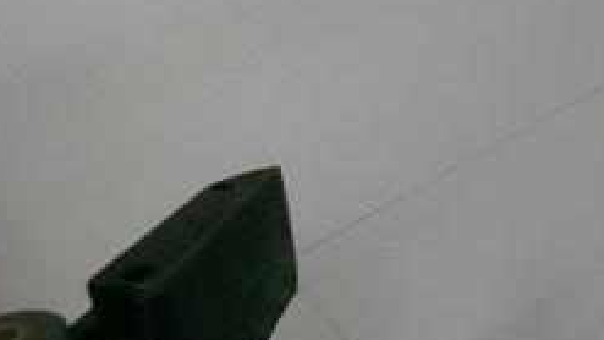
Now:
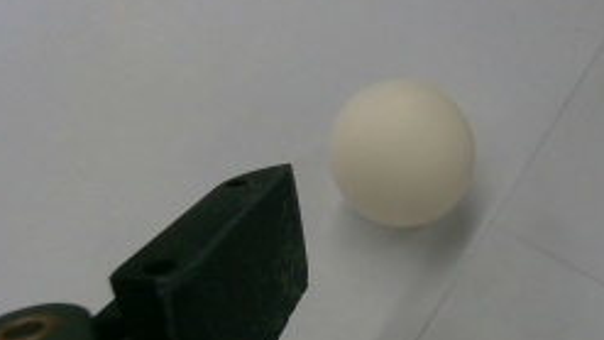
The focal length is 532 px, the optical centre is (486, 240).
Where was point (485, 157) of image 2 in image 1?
out of view
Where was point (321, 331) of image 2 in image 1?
out of view
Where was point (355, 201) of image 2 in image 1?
out of view
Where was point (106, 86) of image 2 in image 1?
out of view
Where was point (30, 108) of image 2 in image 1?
out of view
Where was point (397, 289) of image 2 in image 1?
out of view
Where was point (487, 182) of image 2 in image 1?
out of view
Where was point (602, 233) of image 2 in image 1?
out of view
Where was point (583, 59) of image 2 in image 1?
out of view
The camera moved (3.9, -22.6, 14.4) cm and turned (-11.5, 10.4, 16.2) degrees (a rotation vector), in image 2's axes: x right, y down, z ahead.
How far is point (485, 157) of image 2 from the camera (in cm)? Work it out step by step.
Same point in image 1: out of view, so can't triangulate
Depth ≈ 17.6 cm
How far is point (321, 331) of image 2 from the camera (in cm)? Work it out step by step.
Same point in image 1: out of view, so can't triangulate
Depth ≈ 14.1 cm
